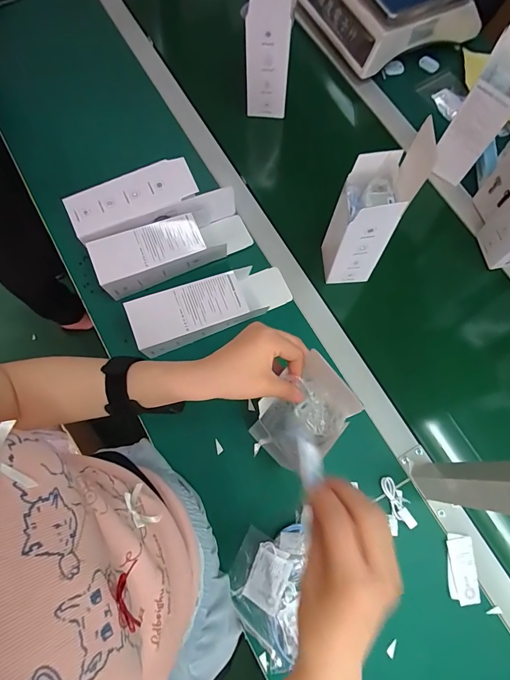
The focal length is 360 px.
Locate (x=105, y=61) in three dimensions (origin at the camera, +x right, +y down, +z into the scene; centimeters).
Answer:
(-31.6, -58.5, 82.9)

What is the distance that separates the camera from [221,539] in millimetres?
478

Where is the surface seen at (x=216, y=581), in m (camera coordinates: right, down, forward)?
(-0.044, 0.278, 0.398)

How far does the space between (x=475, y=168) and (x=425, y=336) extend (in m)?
0.399

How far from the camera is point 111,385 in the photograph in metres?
0.346

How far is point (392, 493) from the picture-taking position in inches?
19.48

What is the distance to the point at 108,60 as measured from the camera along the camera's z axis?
0.834m

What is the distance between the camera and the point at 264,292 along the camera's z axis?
61.0cm

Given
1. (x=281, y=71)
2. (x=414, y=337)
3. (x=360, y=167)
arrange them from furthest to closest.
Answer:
1. (x=414, y=337)
2. (x=281, y=71)
3. (x=360, y=167)

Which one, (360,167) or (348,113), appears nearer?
(360,167)

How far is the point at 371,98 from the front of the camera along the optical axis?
771 millimetres

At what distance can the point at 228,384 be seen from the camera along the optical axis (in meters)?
0.334

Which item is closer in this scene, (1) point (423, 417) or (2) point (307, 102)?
(2) point (307, 102)

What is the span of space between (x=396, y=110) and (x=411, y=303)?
42.3 centimetres

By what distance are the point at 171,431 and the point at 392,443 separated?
327 millimetres

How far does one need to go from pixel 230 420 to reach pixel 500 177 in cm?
57.6

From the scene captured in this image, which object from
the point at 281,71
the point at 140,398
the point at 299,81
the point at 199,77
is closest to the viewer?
the point at 140,398

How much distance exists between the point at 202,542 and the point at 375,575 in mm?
255

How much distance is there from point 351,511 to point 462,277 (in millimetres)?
744

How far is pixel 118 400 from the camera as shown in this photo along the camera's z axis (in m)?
0.353

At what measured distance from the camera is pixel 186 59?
1.259m

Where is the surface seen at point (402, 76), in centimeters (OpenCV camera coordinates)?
(29.6, -52.3, 75.8)

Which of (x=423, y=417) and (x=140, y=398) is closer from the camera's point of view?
(x=140, y=398)
